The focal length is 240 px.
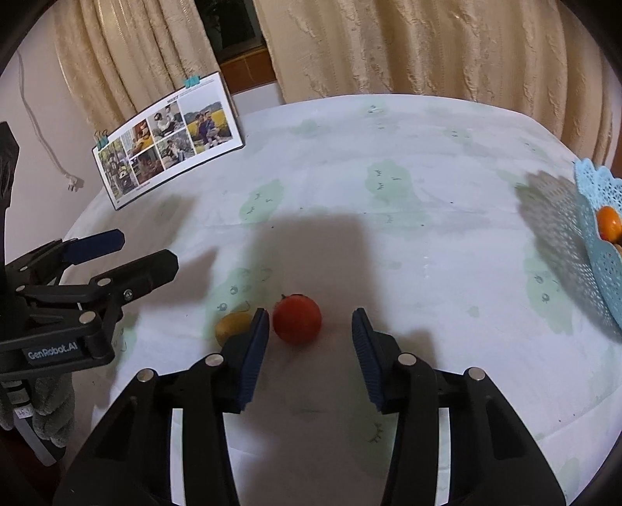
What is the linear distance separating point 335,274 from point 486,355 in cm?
11.2

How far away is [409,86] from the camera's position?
18.34 inches

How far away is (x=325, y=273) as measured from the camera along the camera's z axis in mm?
158

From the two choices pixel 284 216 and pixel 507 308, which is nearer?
pixel 507 308

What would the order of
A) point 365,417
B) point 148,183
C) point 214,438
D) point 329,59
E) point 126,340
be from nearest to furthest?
1. point 214,438
2. point 365,417
3. point 126,340
4. point 148,183
5. point 329,59

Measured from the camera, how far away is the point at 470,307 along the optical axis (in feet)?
0.385

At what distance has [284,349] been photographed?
126 mm

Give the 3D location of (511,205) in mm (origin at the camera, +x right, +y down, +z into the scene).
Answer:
(182, -44, 154)

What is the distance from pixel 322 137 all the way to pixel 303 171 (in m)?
0.090

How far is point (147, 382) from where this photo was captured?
5.7cm

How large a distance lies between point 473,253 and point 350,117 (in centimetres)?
29.6

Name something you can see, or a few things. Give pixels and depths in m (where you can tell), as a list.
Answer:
- clipped photo card (167,136): 0.325 m
- cloth-covered counter (389,273): 0.146 m
- curtains (428,47)
- pale blue lace-edged basket (599,269)
- smaller yellow fruit (232,326): 0.123 m
- red fruit (296,318): 0.123 m

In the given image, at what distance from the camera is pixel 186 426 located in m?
0.044

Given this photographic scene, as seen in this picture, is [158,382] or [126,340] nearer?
[158,382]

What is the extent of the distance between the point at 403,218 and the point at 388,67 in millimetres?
610

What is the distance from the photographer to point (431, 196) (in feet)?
0.611

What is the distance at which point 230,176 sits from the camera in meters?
0.294

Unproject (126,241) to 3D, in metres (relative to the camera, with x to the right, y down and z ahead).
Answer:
(-0.258, -0.019, 0.266)
